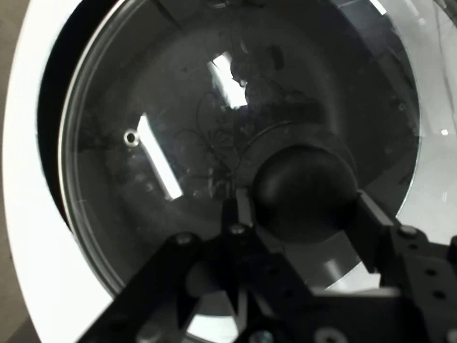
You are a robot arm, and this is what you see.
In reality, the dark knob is 4 cm wide.
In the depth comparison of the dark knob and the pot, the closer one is the dark knob.
